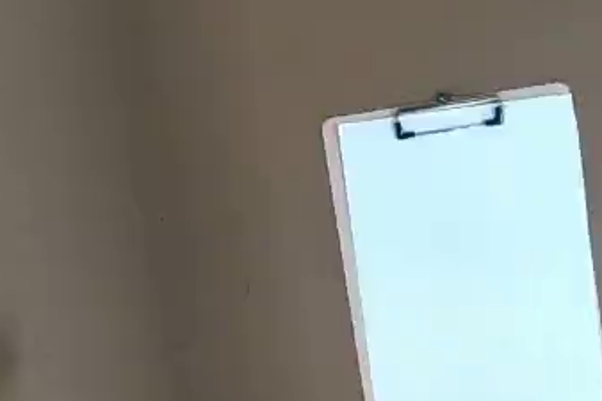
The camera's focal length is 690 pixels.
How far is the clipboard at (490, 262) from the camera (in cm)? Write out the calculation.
True span ~ 22.4 cm
Endpoints: (346, 286), (590, 247)
Span in the image = sqrt((590 - 346)**2 + (286 - 247)**2) = 247 px
Depth = focal length * true span / span in the image = 690 * 22.4 / 247 = 62.6 cm
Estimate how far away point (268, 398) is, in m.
0.63
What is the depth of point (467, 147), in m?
0.61
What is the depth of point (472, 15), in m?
0.61
